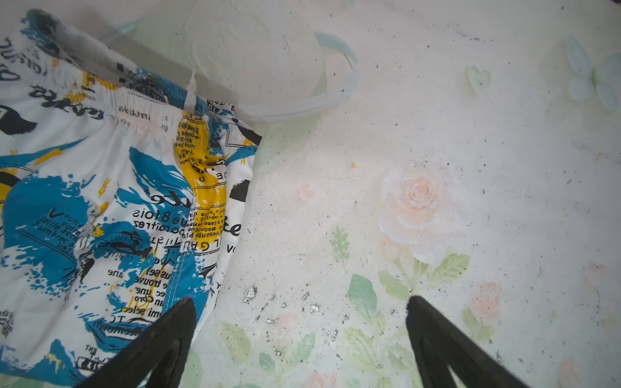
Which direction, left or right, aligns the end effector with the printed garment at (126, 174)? Left, I think.
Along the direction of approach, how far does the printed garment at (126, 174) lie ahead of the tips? It's 3.8 inches.
